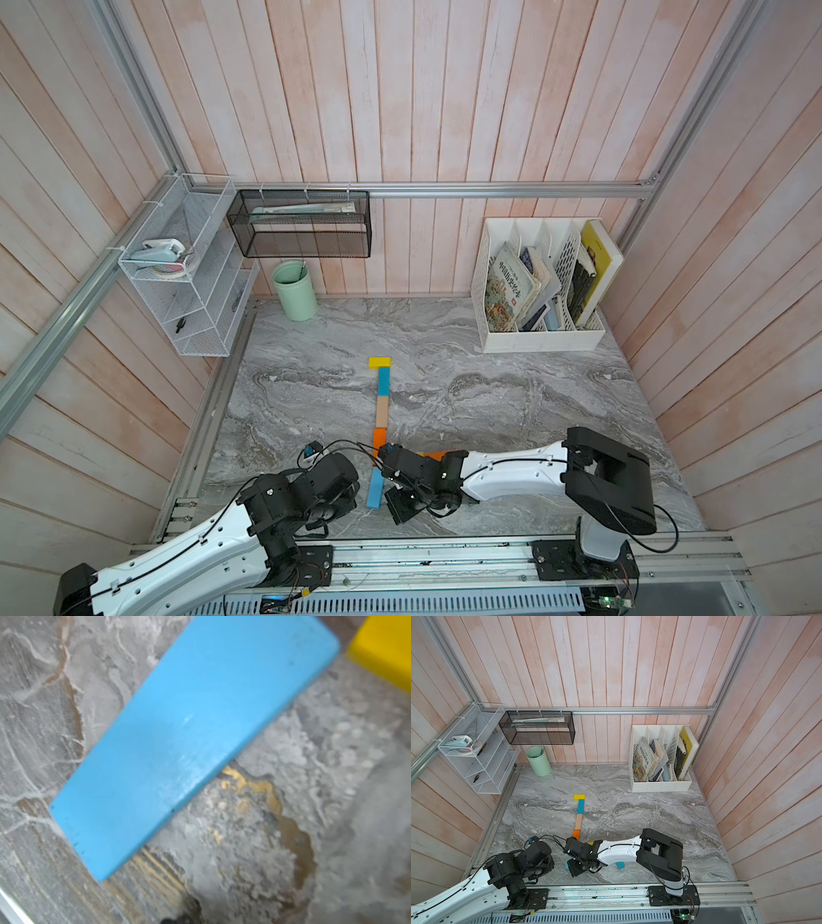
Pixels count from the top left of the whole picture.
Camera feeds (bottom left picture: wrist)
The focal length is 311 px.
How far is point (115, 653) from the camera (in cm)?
9.7
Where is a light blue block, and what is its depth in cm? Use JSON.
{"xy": [195, 715], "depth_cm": 7.5}
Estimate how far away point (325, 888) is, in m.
0.081
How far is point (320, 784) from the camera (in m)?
0.079
